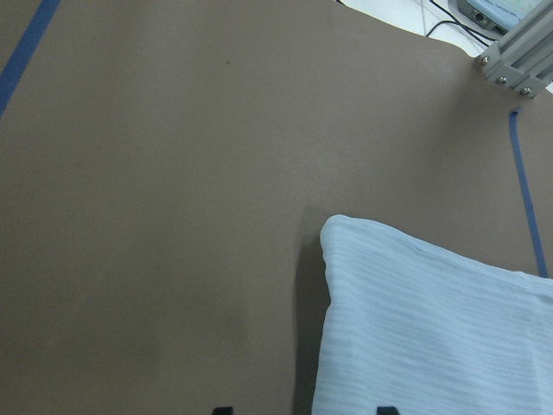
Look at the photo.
(1) Tell me the distance between the camera and the spot at pixel x=289, y=105.
Solution: 29.8 cm
(2) From the viewpoint of this shot, is the spot at pixel x=157, y=131 under 60 cm away?
Solution: Yep
(3) How far is the spot at pixel x=104, y=251 from where the picture was taken?
Solution: 21.0 cm
